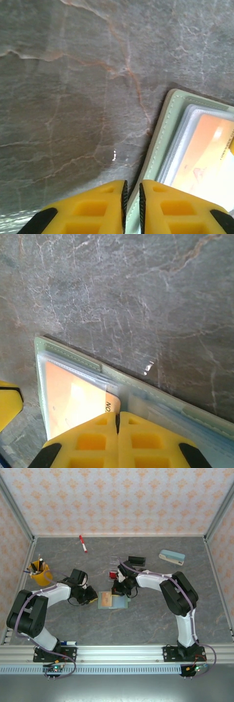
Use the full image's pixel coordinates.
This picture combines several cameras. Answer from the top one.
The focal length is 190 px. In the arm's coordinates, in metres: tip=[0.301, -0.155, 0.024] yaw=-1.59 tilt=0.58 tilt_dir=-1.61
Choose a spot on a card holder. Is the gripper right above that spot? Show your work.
Card holder: at (158, 146)
Where the gripper would land: (119, 171)
Error right in the image ~ 0.025 m
Error up in the image ~ 0.009 m
Image right, in the arm's axes = (cos(yaw), sin(yaw)) = (cos(-1.59), sin(-1.59)) = (-0.019, -1.000)
Image up, in the arm's axes = (-sin(yaw), cos(yaw)) = (1.000, -0.019)
Move = error right * image right + error up * image up = 0.025 * (-0.019, -1.000) + 0.009 * (1.000, -0.019) = (0.009, -0.025) m
Goal = tip + move = (0.301, -0.155) + (0.009, -0.025) = (0.310, -0.180) m
Distance to move = sqrt(0.009**2 + (-0.025)**2) = 0.027 m
Lined up (within 0.02 m)? 0.027 >= 0.02, so no
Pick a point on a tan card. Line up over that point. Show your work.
Tan card: at (206, 151)
Where the gripper would land: (119, 171)
Error right in the image ~ 0.063 m
Error up in the image ~ -0.007 m (measured parallel to the ground, though from here the point appears above the landing spot)
Image right, in the arm's axes = (cos(yaw), sin(yaw)) = (cos(-1.59), sin(-1.59)) = (-0.019, -1.000)
Image up, in the arm's axes = (-sin(yaw), cos(yaw)) = (1.000, -0.019)
Move = error right * image right + error up * image up = 0.063 * (-0.019, -1.000) + (-0.007) * (1.000, -0.019) = (-0.008, -0.063) m
Goal = tip + move = (0.301, -0.155) + (-0.008, -0.063) = (0.293, -0.218) m
Distance to move = sqrt((-0.008)**2 + (-0.063)**2) = 0.064 m
Lined up already (within 0.02 m)? 0.064 >= 0.02, so no
